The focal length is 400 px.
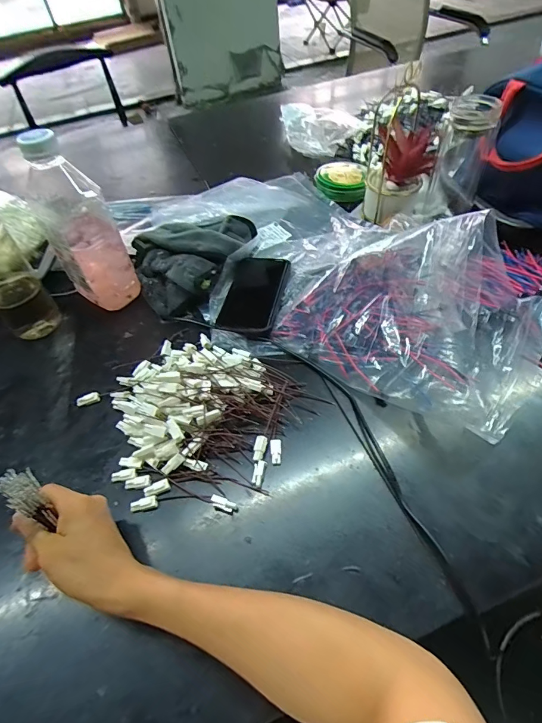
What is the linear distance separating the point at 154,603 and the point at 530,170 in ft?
2.104

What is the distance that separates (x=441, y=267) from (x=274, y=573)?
38.5cm

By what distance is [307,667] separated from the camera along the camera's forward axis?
0.264 m

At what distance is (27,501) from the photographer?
0.320 metres

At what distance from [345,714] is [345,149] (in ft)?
3.032

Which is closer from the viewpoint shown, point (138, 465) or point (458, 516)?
point (458, 516)

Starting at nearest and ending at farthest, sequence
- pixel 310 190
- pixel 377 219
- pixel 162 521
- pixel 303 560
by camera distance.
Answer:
pixel 303 560 < pixel 162 521 < pixel 377 219 < pixel 310 190

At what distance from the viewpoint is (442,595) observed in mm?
329

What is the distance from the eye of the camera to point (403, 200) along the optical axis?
0.638 metres

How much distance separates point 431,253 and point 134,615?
0.471m

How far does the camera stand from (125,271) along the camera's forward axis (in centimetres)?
58.6

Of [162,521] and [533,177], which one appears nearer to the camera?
[162,521]

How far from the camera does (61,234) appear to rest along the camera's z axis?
509mm

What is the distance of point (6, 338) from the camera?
60.0 cm

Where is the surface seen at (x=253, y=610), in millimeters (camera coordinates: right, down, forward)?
(-13, 179, 289)

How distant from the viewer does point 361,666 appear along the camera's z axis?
0.256m

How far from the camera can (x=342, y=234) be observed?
0.617 metres

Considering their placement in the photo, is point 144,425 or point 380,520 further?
point 144,425

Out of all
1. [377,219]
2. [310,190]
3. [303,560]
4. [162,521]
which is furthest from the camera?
[310,190]

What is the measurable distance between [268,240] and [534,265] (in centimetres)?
38.4

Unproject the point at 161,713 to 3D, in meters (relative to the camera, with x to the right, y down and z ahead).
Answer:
(-0.082, 0.263, 0.302)

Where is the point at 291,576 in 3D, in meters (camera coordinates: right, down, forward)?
(0.018, 0.188, 0.353)

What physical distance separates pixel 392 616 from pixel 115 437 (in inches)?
12.76
